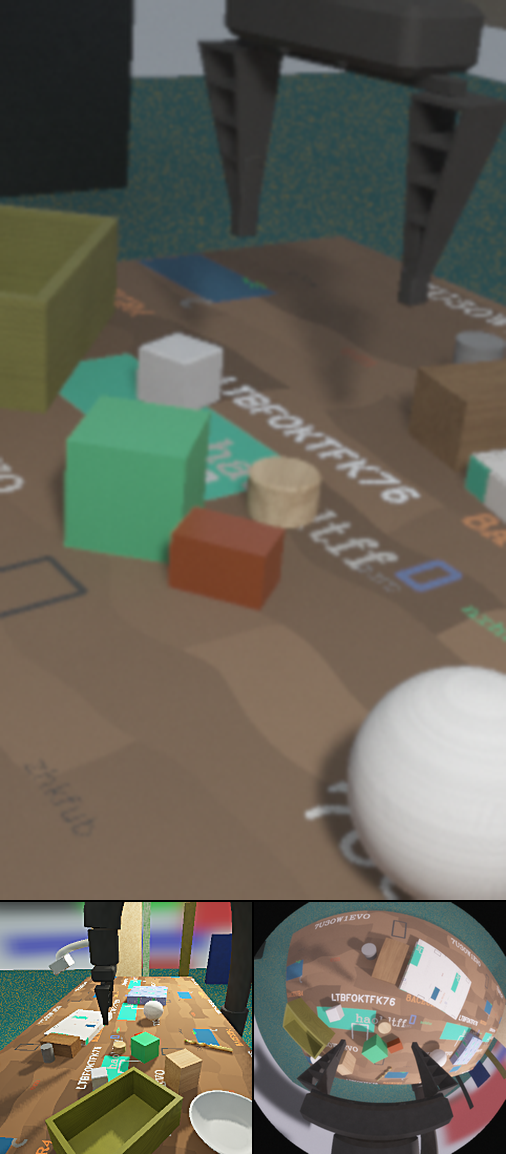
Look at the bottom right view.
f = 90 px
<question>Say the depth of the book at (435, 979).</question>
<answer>15.9 centimeters, roughly.</answer>
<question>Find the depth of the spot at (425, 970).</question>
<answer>Its depth is about 15.1 centimeters.</answer>
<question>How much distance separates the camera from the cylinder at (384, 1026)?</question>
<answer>I'd say 21.6 centimeters.</answer>
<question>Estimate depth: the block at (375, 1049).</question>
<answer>I'd say 21.4 centimeters.</answer>
